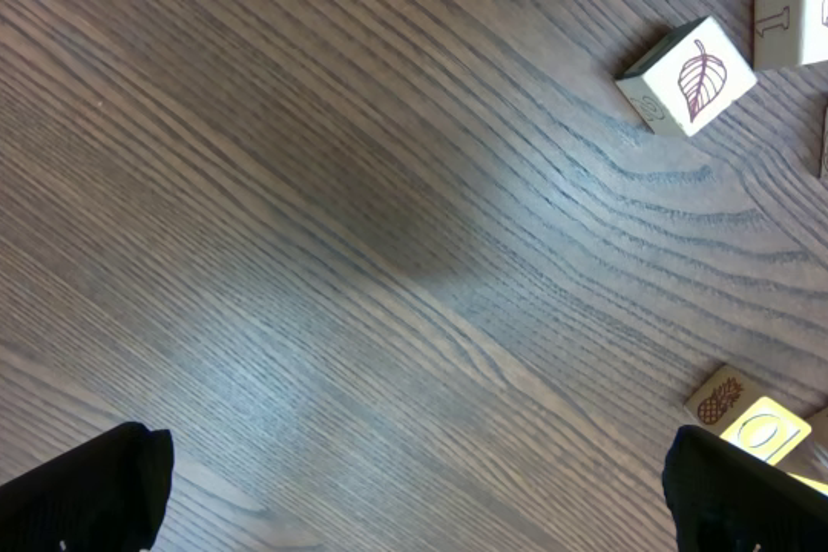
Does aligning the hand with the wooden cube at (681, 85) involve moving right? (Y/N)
Y
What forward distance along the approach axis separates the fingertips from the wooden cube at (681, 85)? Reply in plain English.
0.120m in the pointing direction.
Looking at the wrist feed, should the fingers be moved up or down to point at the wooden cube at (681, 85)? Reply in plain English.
It's up.
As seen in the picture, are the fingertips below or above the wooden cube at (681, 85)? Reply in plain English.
The fingertips appear below the wooden cube at (681, 85) in the picture.
